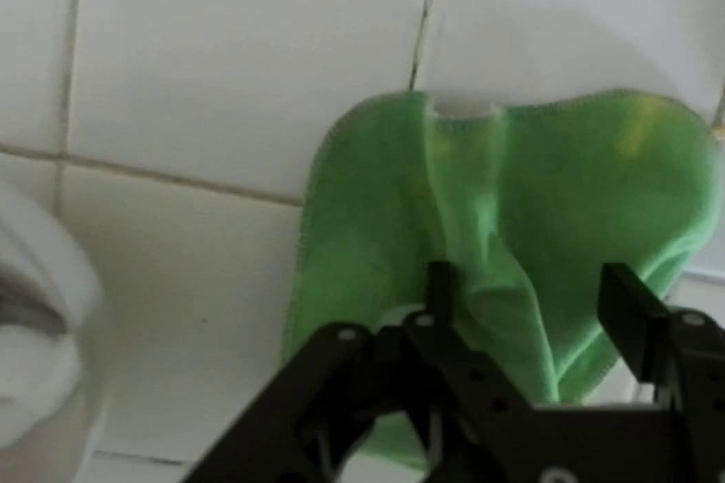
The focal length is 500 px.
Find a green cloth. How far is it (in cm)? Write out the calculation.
Location: (531, 192)
Edge pixels: (306, 200), (683, 263)
Span in pixels = √((683 - 306)² + (263 - 200)²) = 382 px
Physical span ≈ 13.5 cm
Depth = focal length · physical span / span in pixels = 500 · 13.5 / 382 = 17.7 cm
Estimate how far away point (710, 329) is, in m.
0.121
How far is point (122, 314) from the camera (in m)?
0.183
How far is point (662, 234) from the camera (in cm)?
17.4
